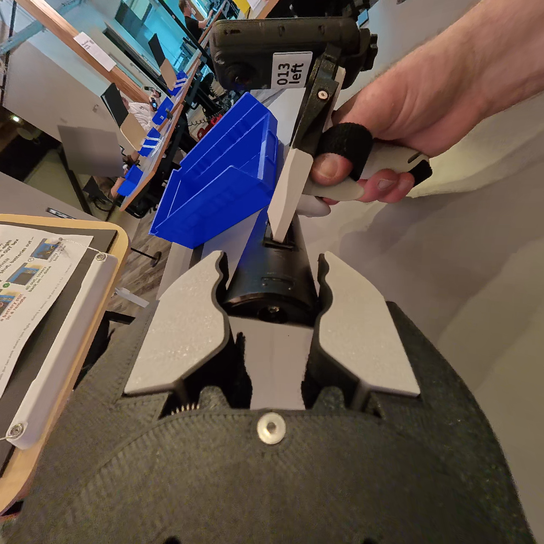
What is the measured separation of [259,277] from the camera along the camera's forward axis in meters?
0.100

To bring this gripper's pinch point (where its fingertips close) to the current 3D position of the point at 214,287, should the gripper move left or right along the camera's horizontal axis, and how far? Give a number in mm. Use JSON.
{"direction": "left", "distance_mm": 25}

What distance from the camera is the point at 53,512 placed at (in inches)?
1.62

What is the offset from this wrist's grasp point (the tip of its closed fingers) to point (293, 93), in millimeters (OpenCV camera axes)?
(50, -413, 398)

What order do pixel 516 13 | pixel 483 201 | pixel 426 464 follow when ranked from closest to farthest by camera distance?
pixel 426 464 < pixel 516 13 < pixel 483 201

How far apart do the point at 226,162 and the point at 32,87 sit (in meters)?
7.682

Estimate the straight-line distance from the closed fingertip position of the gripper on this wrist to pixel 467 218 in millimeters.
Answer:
181

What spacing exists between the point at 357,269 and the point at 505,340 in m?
0.124

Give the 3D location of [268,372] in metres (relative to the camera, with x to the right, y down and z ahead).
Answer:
(-0.004, 0.119, 0.271)

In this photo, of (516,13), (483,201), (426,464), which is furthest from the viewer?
(483,201)

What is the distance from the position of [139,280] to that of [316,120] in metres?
3.797

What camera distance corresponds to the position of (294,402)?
0.771 feet

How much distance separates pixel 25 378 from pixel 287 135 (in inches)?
21.49

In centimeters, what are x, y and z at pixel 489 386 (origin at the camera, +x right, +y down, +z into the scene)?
(14.3, 7.5, 15.0)

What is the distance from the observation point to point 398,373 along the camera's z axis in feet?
0.210

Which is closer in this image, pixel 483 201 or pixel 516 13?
pixel 516 13

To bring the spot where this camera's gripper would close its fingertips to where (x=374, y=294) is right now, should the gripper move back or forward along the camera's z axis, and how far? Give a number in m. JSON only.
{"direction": "back", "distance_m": 0.051}

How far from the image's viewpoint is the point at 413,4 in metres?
0.370

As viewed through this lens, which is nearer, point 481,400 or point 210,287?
point 210,287

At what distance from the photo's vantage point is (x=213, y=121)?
9.977 feet

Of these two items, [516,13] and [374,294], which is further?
[516,13]

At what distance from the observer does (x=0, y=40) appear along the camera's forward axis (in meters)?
4.222

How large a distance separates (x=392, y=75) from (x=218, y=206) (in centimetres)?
32.4

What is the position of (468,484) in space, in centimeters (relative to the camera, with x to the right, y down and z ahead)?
(3.8, 4.1, 4.4)

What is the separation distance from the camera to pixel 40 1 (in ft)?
9.213

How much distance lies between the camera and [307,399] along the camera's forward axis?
22.7cm

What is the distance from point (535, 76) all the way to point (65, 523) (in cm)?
27.7
